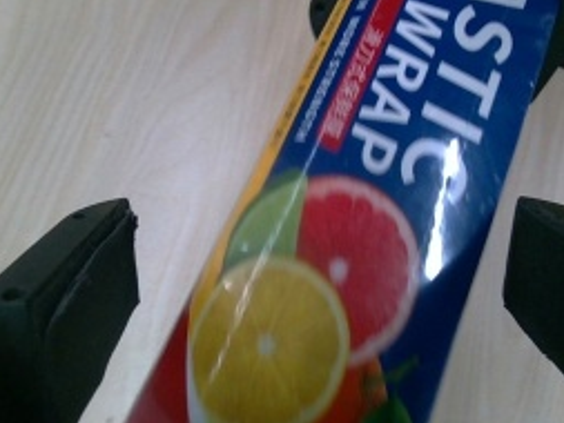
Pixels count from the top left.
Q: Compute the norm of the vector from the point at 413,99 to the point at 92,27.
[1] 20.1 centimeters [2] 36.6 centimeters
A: [1] 20.1 centimeters
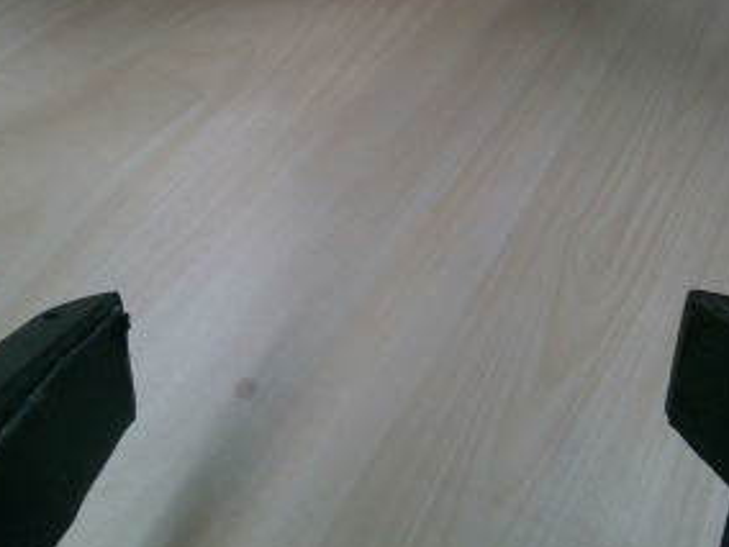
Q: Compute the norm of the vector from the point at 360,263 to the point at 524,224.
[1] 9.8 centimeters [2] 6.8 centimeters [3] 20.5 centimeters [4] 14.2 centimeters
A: [2] 6.8 centimeters
